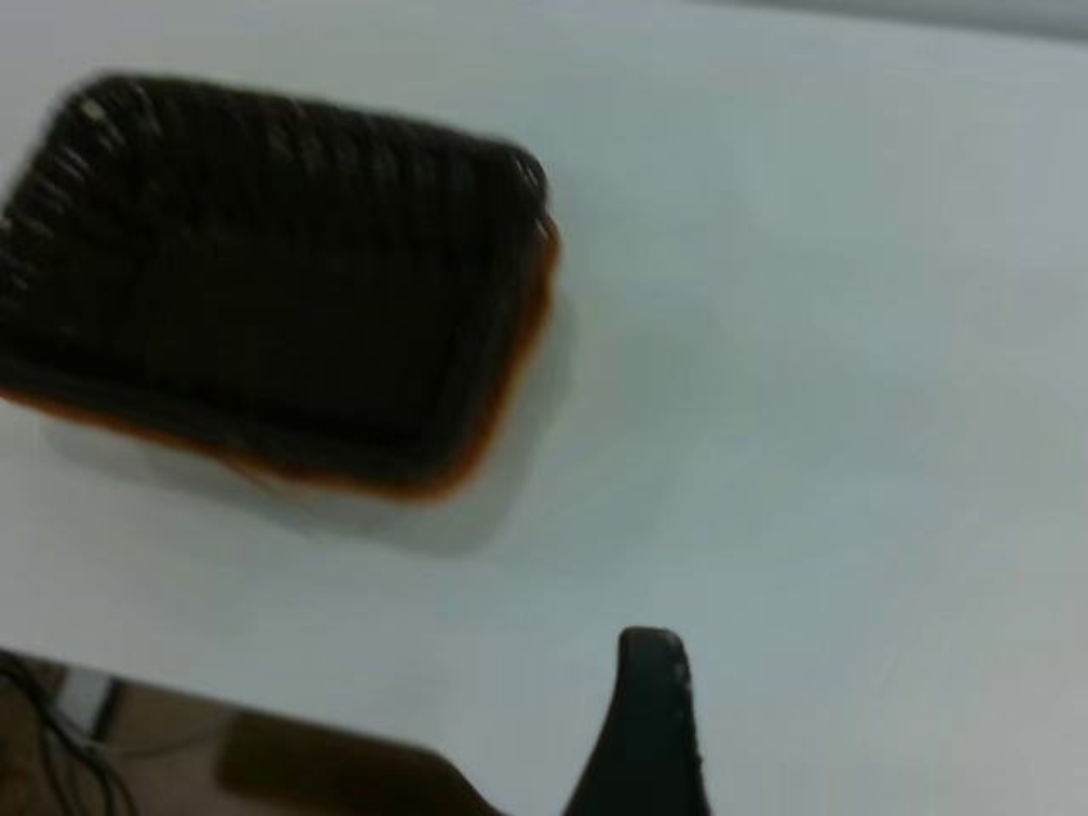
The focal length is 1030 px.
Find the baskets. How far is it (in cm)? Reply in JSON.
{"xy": [274, 289], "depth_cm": 65.4}
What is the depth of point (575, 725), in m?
0.545
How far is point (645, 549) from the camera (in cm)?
58.0
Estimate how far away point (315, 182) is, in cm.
61.5
